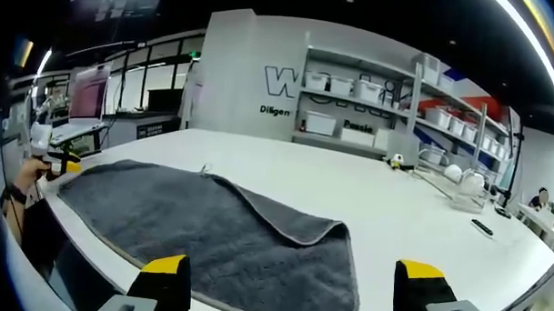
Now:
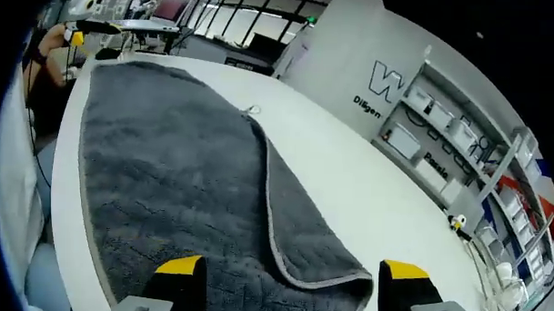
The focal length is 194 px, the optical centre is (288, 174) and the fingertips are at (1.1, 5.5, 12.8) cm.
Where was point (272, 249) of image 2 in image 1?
[285, 236]
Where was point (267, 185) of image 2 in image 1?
[256, 208]
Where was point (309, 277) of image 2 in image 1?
[310, 238]
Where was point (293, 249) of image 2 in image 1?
[294, 230]
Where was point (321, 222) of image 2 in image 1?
[297, 211]
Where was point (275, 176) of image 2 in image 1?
[255, 202]
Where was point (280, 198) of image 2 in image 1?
[268, 211]
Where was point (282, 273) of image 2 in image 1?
[298, 243]
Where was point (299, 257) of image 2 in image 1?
[299, 232]
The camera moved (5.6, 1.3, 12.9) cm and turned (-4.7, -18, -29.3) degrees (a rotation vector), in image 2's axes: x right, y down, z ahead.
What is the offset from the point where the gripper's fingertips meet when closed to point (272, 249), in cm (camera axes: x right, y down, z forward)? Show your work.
Match in image 1: (285, 236)
Lens distortion: small
With the camera's turn undone = (285, 236) rotated by (4.7, 18, 29.3) degrees = (318, 226)
Disparity in x = 318 - 272 = 46 px
Pixels from centre = 318 - 288 = 30 px
Depth = (focal length * move right - pixels from centre * move ahead) / disparity = (194 * 5.6 - 30 * 12.9) / 46 = (1086.4 - 387) / 46 = 699.4 / 46 = 15.2 cm
Right of the camera: about -1.4 cm
Down from the camera: about 6.3 cm
Offset = (right, down, depth) - fingertips = (-1.4, 6.3, 15.2) - (1.1, 5.5, 12.8) = (-2.5, 0.8, 2.4) cm
Would the fingertips close on that exact spot? no
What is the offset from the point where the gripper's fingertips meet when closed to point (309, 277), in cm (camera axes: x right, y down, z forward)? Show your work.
Match in image 1: (310, 238)
Lens distortion: too large to triangulate
Depth: about 16.2 cm
Right of the camera: about 2.0 cm
Down from the camera: about 9.7 cm
Offset = (right, down, depth) - fingertips = (2.0, 9.7, 16.2) - (1.1, 5.5, 12.8) = (0.9, 4.2, 3.4) cm
Would the fingertips close on that exact spot? no
